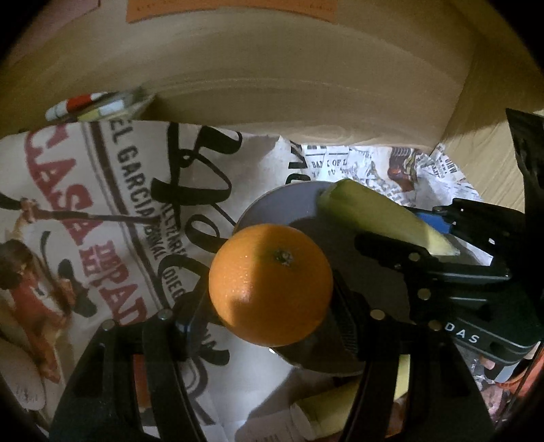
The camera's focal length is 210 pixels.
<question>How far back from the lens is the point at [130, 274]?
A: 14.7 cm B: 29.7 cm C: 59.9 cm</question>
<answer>A</answer>
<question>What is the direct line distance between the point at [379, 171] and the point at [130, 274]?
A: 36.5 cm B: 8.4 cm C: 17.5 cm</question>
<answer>A</answer>
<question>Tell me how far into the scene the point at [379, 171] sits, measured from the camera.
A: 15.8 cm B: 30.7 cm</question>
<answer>B</answer>
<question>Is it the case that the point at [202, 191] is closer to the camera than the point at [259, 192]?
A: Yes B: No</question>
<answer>A</answer>
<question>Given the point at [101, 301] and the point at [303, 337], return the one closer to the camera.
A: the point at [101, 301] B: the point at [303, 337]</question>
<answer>B</answer>
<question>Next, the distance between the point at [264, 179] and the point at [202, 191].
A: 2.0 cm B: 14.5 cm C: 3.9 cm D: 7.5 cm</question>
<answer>D</answer>
